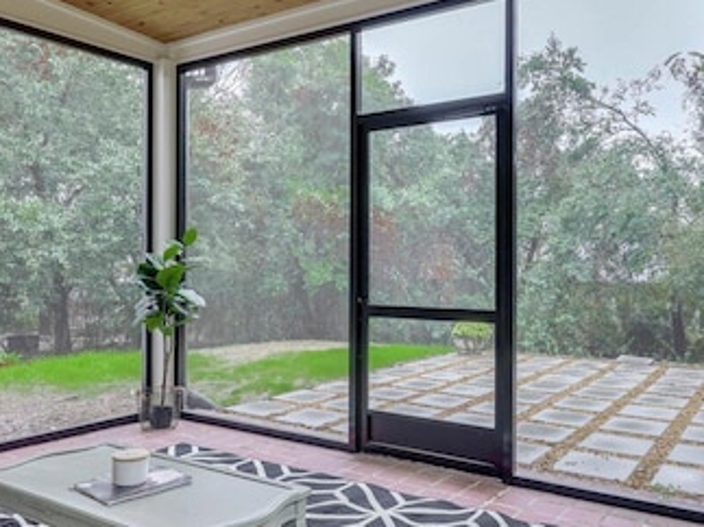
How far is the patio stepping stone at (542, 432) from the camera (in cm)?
389.8
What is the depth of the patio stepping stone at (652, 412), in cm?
388.1
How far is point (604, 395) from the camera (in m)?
3.910
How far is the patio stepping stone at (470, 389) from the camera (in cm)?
375.7
